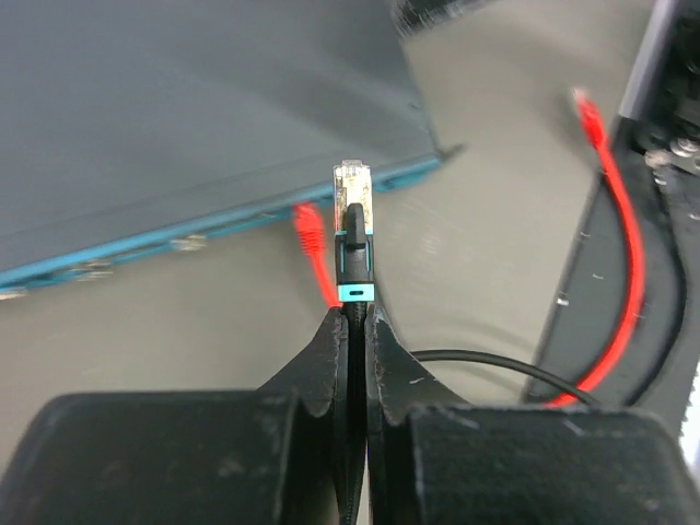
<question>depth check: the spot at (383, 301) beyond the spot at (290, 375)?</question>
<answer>Yes</answer>
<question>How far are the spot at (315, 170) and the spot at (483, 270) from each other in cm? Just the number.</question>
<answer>13.4</answer>
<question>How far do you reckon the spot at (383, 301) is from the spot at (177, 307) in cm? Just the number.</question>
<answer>12.5</answer>
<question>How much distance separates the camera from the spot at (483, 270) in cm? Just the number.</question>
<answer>28.8</answer>
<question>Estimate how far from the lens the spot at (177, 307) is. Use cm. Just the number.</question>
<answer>25.3</answer>
